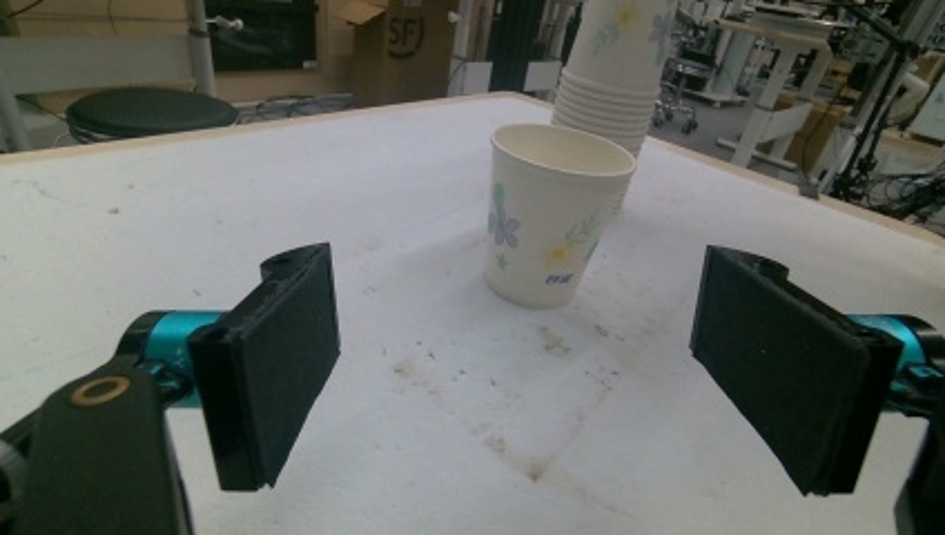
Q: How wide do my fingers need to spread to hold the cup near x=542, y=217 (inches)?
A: 2.3 inches
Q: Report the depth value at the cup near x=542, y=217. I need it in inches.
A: 8.9 inches
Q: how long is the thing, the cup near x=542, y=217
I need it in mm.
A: 99 millimeters
